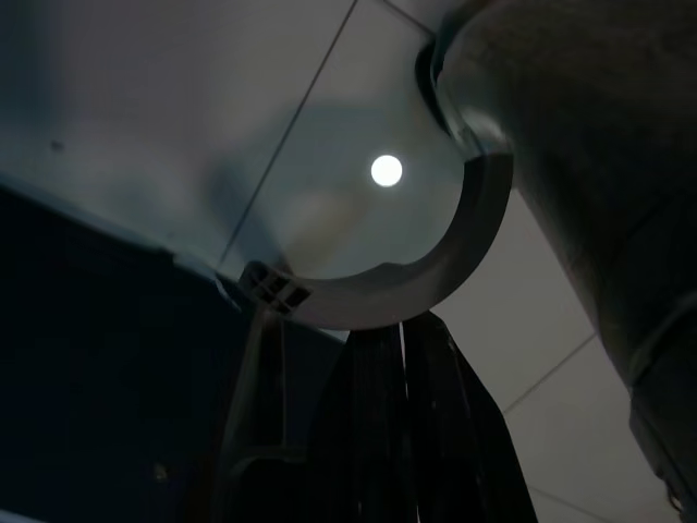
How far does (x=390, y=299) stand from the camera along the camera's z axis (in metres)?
0.086

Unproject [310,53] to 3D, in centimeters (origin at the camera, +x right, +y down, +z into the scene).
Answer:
(-5.1, -25.5, 54.4)

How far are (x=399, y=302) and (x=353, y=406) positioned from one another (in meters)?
0.022

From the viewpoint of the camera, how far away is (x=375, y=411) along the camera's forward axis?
0.244ft

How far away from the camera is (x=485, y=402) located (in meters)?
0.077

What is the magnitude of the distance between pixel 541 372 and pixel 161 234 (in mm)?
672

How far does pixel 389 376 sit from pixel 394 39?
0.530 metres

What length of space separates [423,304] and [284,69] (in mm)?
539

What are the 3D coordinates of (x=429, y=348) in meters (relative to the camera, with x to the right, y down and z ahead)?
(0.014, 0.016, 0.082)

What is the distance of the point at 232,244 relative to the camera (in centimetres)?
66.8

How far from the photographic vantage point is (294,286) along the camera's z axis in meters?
0.085

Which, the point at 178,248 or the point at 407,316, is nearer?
the point at 407,316

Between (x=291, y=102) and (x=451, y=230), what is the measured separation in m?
0.527

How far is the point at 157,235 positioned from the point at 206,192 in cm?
10.4

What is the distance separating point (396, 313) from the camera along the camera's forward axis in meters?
0.085

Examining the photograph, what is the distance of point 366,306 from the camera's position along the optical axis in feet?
0.279

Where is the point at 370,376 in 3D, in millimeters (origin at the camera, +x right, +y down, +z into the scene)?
(3, 21, 79)

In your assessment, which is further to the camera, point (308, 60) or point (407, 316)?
point (308, 60)

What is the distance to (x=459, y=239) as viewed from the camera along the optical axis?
91mm

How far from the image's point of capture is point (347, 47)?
1.755 ft
